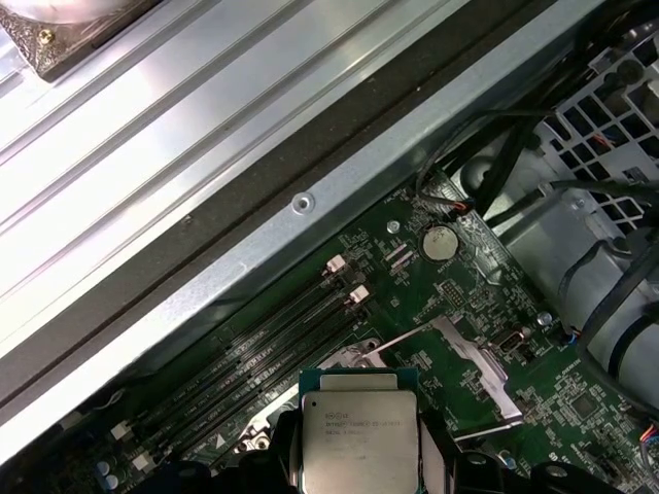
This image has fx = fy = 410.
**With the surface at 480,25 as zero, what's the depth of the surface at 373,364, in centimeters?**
14 cm

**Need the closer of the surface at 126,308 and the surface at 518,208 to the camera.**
The surface at 126,308

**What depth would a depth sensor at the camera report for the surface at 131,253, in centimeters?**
25 cm

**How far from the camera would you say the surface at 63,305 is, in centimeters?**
25 cm

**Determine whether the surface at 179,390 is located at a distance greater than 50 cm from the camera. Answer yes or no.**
No

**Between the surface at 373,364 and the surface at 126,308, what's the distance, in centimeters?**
17 cm

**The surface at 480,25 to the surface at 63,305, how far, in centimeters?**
27 cm

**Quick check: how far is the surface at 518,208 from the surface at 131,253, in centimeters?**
24 cm

